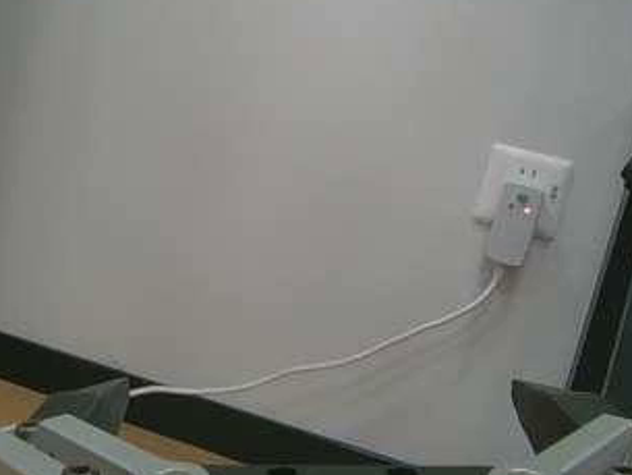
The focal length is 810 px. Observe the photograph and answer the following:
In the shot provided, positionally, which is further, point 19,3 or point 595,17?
point 19,3

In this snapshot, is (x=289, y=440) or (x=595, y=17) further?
(x=289, y=440)

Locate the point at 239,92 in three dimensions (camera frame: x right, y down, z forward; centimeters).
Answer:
(-8.9, -16.7, 92.7)

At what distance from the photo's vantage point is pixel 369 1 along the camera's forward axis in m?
0.889

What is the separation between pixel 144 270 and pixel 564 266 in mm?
483

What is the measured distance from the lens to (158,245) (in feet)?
3.175

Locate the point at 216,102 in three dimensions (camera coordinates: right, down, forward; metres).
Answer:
(-0.116, -0.156, 0.934)

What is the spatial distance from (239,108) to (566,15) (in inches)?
14.55

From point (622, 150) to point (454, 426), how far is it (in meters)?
0.353

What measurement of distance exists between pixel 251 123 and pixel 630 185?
41.2cm

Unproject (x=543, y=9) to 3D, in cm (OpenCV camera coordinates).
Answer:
(24.0, -24.1, 85.8)

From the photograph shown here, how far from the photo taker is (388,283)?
0.923 metres

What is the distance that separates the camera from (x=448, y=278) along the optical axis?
91.0 cm

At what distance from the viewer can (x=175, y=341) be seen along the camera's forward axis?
38.50 inches

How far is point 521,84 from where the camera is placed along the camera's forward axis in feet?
2.858

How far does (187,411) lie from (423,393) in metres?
0.281

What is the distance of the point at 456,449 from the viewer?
92.9 centimetres

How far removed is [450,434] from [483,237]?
8.94 inches

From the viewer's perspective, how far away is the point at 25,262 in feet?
3.286

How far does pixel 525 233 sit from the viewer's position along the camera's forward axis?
84.8cm

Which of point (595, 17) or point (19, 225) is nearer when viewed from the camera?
point (595, 17)
